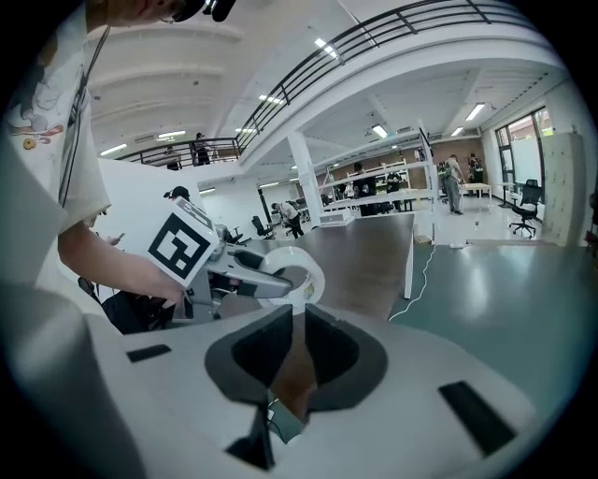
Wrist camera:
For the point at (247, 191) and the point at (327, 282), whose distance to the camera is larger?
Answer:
The point at (247, 191)
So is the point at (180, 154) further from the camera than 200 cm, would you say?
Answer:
Yes
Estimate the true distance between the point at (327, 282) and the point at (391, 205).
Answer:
496 cm
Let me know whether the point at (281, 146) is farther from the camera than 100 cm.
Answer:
Yes
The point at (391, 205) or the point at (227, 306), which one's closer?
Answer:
The point at (227, 306)
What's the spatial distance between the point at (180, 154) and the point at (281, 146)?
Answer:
320 cm
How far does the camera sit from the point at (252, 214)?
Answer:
598 cm
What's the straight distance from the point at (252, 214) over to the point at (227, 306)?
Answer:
586 cm
